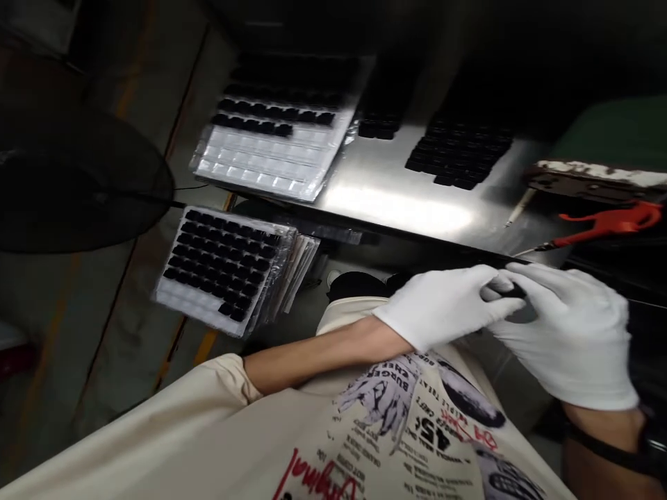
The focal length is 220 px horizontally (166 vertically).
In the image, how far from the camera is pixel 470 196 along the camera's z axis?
589 millimetres

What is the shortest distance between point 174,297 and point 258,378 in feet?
2.845

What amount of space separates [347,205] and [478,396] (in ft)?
1.875

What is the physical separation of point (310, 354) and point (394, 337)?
98 millimetres

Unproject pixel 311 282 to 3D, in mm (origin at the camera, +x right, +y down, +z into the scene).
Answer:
(-134, 263, 1339)

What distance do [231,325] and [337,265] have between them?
2.644 feet

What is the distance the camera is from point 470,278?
8.08 inches

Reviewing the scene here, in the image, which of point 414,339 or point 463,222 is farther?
point 463,222

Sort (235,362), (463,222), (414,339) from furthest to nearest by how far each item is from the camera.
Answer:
(463,222)
(235,362)
(414,339)

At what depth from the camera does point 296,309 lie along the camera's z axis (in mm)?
1297

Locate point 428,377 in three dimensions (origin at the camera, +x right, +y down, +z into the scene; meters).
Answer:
(0.095, 0.168, 0.213)

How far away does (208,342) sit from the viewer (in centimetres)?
180.7

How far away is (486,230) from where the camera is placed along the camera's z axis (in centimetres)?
57.3

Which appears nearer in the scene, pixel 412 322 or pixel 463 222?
pixel 412 322

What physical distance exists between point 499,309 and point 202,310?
0.978 m

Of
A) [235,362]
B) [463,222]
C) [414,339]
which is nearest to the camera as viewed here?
[414,339]

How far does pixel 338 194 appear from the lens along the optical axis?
64.3 cm

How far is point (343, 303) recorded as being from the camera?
0.500m

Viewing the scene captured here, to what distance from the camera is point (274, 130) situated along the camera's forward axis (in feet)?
2.201

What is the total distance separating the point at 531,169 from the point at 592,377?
0.462 meters

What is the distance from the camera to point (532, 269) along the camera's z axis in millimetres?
231

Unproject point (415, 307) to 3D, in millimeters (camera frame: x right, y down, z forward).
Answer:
(78, 72, 204)
